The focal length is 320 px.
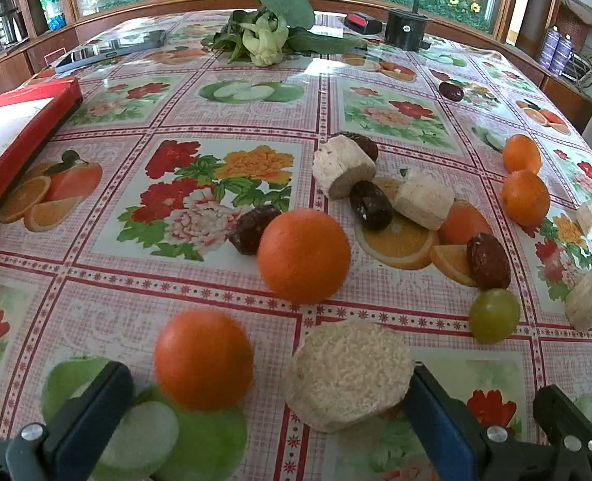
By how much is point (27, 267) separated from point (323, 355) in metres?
0.158

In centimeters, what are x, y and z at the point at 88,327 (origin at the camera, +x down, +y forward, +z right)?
(3.6, 11.0, -8.8)

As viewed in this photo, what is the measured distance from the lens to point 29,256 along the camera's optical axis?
0.424 feet

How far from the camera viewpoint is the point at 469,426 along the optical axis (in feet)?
0.221

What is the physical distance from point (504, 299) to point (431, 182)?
2.65 inches

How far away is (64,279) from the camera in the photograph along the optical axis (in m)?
0.123

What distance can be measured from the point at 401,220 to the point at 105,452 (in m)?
0.173

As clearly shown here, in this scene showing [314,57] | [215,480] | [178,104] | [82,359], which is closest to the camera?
[215,480]

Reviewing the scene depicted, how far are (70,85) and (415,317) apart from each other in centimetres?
32.0

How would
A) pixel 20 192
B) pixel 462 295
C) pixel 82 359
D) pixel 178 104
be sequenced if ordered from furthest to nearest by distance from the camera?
pixel 178 104 > pixel 20 192 > pixel 462 295 > pixel 82 359

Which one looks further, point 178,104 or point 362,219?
point 178,104

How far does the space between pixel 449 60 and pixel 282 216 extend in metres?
0.453

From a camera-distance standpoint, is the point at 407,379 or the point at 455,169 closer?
the point at 407,379

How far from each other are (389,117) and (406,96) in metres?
0.063

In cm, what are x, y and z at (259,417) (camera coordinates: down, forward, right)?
(6.1, 9.7, -1.2)

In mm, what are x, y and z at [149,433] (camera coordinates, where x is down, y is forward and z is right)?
(68, 88, -51)

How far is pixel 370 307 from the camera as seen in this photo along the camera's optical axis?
0.129 m

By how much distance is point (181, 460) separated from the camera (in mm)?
84

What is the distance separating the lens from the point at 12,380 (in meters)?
0.087

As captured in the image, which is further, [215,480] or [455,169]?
[455,169]

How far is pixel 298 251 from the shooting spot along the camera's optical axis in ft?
0.370

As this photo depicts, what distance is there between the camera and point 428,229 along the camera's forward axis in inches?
6.34

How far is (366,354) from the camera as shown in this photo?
3.46 inches
